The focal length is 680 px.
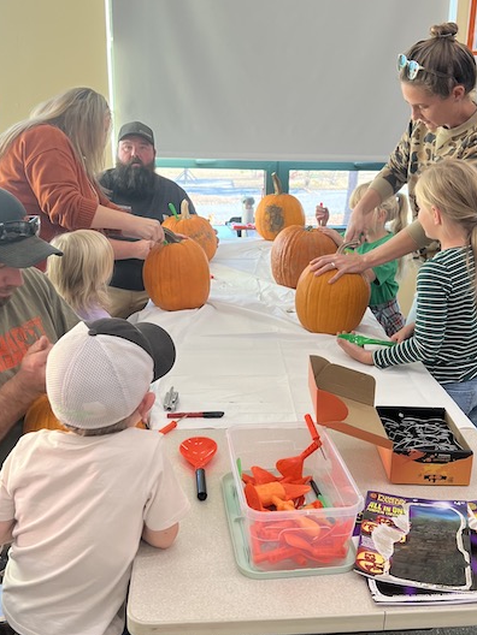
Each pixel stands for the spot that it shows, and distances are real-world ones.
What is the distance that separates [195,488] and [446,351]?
2.72ft

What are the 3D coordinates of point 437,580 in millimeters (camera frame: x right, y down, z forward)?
(289, 382, 984)

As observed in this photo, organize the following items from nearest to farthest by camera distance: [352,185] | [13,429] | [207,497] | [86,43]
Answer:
[207,497], [13,429], [86,43], [352,185]

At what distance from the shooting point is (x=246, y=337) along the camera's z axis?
2.07m

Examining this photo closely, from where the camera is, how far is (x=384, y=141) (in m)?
3.89

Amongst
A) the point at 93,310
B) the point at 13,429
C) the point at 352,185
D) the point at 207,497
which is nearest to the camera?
the point at 207,497

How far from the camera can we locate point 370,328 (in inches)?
85.3

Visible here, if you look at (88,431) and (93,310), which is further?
(93,310)

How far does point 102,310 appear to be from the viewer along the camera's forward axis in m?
2.22

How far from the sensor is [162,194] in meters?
2.99

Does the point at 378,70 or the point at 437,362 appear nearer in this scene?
the point at 437,362

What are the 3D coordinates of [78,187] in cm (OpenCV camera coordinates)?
(-49, -41, 215)

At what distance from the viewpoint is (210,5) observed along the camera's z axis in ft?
11.7

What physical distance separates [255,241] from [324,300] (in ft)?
4.17

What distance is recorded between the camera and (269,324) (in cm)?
217

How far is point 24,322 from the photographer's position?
158 cm

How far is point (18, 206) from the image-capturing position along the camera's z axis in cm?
145

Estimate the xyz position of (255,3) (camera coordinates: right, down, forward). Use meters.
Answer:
(0.09, -1.67, 3.60)

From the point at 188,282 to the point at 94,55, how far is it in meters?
1.87

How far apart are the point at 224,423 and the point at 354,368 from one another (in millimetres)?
473

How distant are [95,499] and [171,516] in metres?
0.12

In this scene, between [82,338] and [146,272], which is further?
[146,272]

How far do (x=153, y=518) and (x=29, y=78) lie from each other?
305 centimetres
